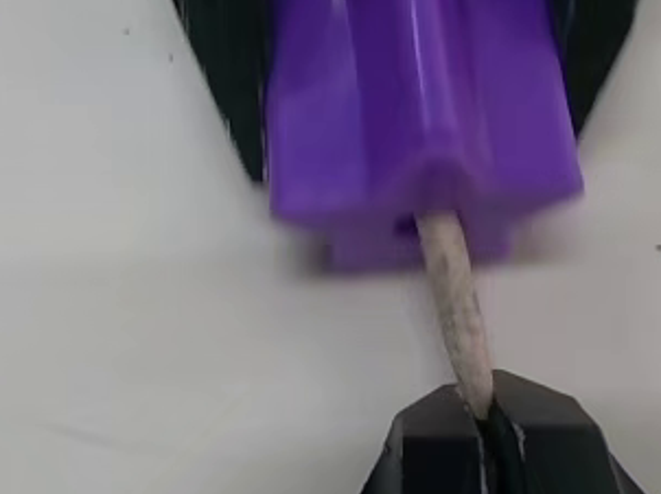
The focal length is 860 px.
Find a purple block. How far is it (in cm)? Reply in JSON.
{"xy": [419, 99], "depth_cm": 8.3}
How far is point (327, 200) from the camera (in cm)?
8.8
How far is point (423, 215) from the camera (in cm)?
9.2
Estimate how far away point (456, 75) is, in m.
0.086
